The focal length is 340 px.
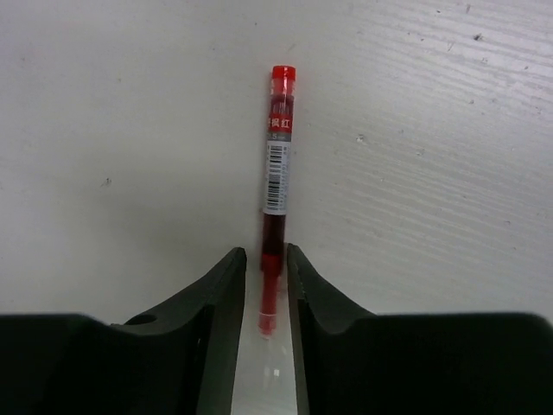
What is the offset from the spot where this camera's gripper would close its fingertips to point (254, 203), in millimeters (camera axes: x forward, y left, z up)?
(1, 5, 22)

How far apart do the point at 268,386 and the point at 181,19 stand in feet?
0.562

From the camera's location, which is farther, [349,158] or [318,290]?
[349,158]

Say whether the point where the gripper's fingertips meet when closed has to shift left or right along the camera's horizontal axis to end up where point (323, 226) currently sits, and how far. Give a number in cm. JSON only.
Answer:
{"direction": "right", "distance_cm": 2.5}

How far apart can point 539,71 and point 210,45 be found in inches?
5.10

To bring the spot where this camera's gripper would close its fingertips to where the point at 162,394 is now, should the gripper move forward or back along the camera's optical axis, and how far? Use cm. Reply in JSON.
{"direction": "back", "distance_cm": 9.2}

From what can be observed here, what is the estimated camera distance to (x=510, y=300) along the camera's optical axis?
0.148 metres

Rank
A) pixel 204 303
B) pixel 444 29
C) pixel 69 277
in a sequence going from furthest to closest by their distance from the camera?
pixel 69 277
pixel 444 29
pixel 204 303

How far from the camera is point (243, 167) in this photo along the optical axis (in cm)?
14.8

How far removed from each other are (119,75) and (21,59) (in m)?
0.045

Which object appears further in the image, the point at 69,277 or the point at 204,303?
the point at 69,277

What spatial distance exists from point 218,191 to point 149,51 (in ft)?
0.214

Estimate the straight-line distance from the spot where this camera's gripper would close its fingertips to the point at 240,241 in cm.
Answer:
1.4

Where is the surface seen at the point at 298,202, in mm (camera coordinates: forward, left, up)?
(148, -9, 3)

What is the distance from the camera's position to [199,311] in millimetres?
79

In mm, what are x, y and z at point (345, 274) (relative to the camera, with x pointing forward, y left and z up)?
(153, -30, -29)

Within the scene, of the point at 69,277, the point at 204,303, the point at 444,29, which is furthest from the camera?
the point at 69,277

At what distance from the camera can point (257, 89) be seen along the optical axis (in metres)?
0.141

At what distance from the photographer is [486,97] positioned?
5.25 inches

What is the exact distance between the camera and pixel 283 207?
145 mm

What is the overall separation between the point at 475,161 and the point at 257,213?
0.093 metres

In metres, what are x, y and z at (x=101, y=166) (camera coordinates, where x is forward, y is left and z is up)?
(0.154, 0.080, 0.020)

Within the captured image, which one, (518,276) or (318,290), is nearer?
(318,290)

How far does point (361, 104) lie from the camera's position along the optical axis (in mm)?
138

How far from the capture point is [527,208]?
0.140 meters

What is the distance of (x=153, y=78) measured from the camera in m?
0.144
